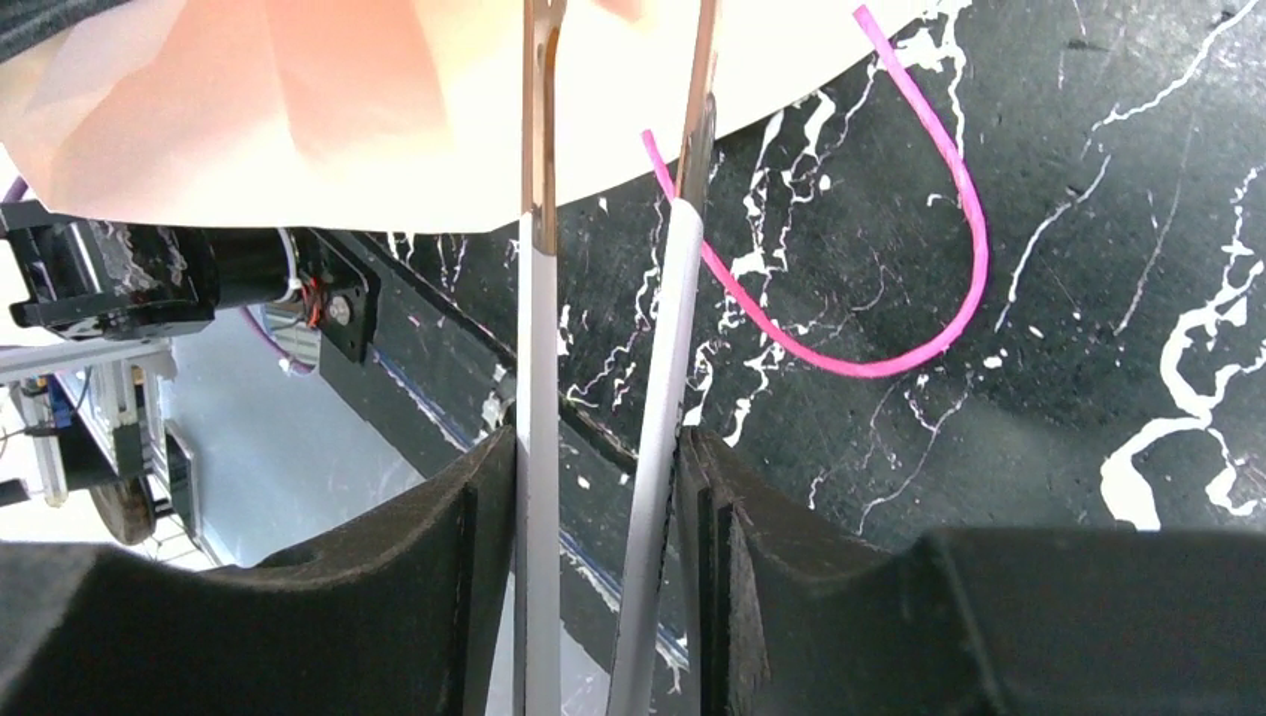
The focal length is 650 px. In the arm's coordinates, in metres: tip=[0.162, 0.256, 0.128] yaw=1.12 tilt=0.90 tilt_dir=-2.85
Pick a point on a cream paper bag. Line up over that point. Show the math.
Cream paper bag: at (203, 112)
Going straight down, the gripper lands at: (810, 349)
Offset right in the picture ≈ -0.098 m
Offset up in the picture ≈ 0.075 m
Picture right, in the arm's axes = (cos(yaw), sin(yaw)) = (cos(1.12), sin(1.12)) = (0.436, 0.900)
Picture up, in the arm's axes = (-sin(yaw), cos(yaw)) = (-0.900, 0.436)
Move = offset right × picture right + offset up × picture up = -0.098 × (0.436, 0.900) + 0.075 × (-0.900, 0.436) = (-0.110, -0.056) m
Target = tip + move = (0.162, 0.256) + (-0.110, -0.056) = (0.052, 0.200) m
Distance to move = √((-0.110)² + (-0.056)²) = 0.123 m
Already lined up (within 0.02 m)? 0.123 ≥ 0.02, so no
